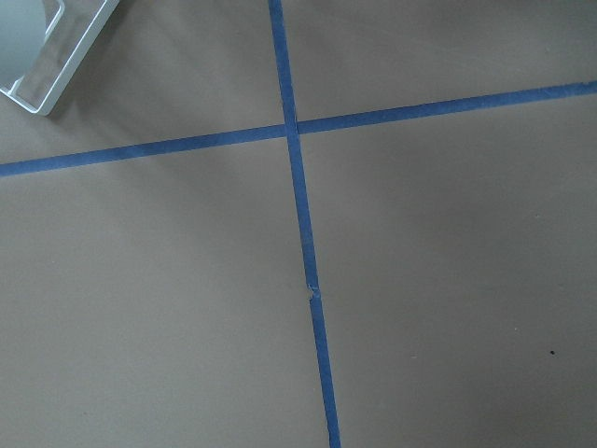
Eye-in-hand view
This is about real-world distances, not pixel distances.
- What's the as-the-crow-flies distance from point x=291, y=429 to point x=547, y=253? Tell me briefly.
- They're about 26.1 centimetres apart.
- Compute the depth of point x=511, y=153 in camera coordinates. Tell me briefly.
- I'd say 34.4 centimetres.
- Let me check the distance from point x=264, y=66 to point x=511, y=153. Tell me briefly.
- Roughly 20.6 centimetres.
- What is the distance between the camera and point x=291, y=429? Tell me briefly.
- Estimated at 37.6 centimetres.
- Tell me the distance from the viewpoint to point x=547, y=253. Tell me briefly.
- It's 35.5 centimetres away.
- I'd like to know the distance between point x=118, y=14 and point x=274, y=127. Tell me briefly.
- About 14.5 centimetres.
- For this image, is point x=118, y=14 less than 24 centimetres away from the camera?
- no
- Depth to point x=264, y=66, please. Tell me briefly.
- Point x=264, y=66 sits about 33.5 centimetres away.
